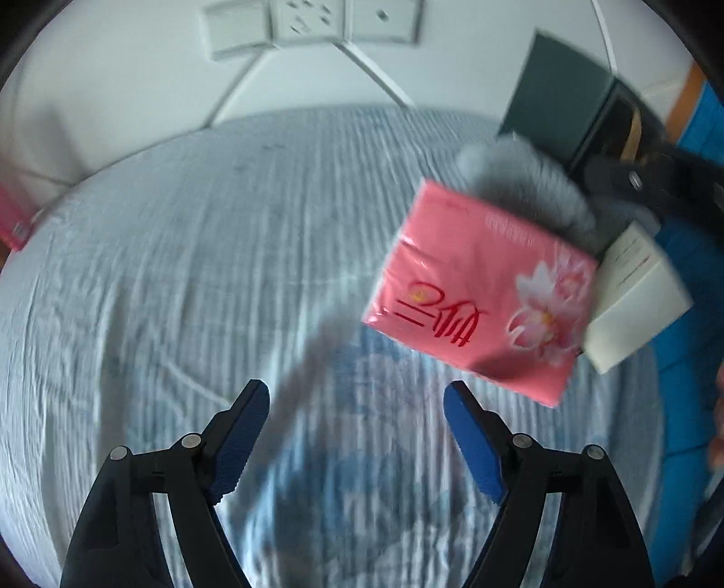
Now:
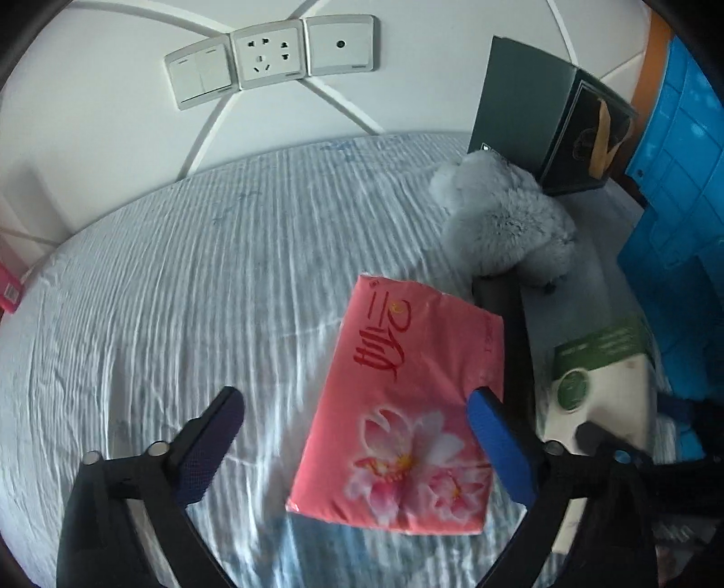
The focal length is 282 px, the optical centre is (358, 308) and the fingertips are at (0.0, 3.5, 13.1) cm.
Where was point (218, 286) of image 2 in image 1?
[231, 230]
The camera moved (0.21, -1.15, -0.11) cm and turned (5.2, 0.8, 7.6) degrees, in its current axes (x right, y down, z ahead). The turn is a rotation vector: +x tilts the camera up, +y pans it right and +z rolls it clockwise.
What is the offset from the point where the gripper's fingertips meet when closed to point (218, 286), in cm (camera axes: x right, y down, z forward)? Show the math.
Same point in image 1: (231, 230)
Lens distortion: too large to triangulate
Depth by eye: about 19.6 cm
Right of the camera: about -10.6 cm
Down from the camera: about -1.6 cm
Offset = (right, down, depth) - fingertips = (-10.6, -1.6, 19.6) - (0.0, 3.5, 13.1) = (-10.6, -5.1, 6.5) cm
Is that point where the fingertips would close? no
